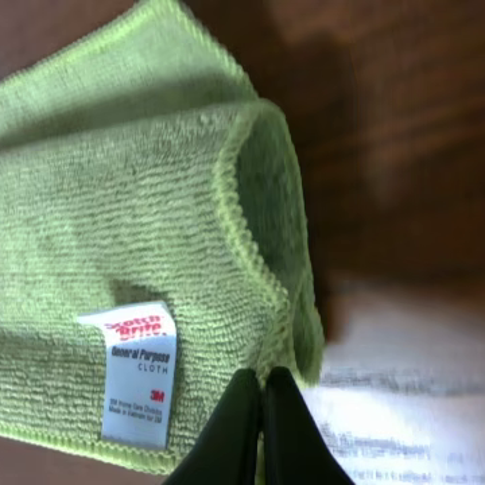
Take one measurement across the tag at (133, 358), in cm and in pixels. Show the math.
Actual size ≈ 4.6 cm
Endpoints: (123, 307), (152, 449)
Apparent size = √((152 − 123)² + (449 − 307)²) = 145 px
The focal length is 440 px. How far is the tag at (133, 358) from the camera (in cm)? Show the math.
Distance from the camera = focal length × actual size / apparent size = 440 × 4.6 / 145 = 14.0 cm
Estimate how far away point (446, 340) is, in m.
0.111
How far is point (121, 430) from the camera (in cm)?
14.1
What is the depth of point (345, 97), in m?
0.113
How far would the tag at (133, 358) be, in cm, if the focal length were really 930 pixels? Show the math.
Distance from the camera = focal length × actual size / apparent size = 930 × 4.6 / 145 = 29.5 cm
